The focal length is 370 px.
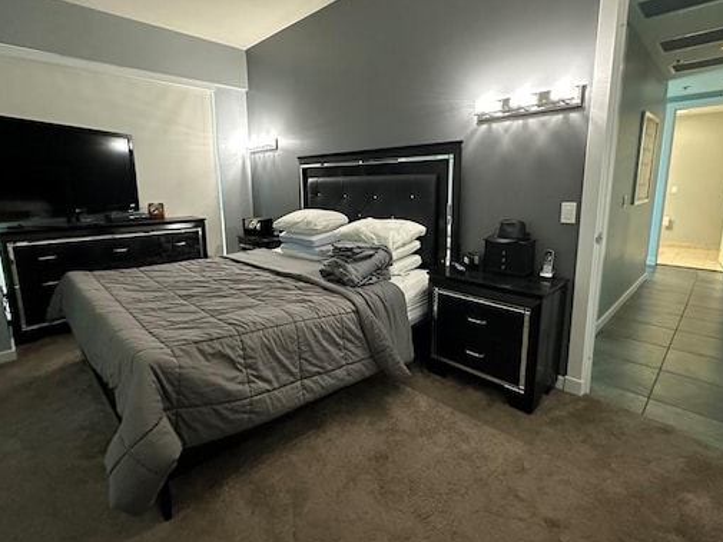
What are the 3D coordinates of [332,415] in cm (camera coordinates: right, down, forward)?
(-17, 84, 223)

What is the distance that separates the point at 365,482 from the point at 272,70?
14.2 feet

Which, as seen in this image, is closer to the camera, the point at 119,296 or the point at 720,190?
the point at 119,296

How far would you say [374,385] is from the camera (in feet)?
8.35

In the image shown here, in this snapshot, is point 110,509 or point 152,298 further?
point 152,298

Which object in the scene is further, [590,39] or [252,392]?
[590,39]

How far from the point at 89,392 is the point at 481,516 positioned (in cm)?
248

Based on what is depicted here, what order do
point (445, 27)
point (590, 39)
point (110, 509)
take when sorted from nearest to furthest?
point (110, 509)
point (590, 39)
point (445, 27)

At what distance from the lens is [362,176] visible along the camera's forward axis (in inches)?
135

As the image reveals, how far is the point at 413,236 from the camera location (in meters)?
2.82

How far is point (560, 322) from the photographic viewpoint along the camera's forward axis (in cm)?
239

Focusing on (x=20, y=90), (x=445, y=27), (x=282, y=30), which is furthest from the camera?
(x=282, y=30)

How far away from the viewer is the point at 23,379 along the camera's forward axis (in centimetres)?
268

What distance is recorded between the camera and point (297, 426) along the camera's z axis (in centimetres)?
213

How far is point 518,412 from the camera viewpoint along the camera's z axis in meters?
2.23

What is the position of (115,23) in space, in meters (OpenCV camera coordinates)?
(-2.50, -2.52, 3.63)

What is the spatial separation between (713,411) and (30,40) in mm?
5934

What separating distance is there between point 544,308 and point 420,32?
229 centimetres

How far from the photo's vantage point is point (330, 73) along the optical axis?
11.8 ft

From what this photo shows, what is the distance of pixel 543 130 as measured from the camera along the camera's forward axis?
232 cm

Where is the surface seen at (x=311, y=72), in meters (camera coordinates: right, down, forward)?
(-0.53, -2.12, 3.80)

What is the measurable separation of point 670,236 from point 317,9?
7.91m

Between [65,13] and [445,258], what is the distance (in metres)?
4.19
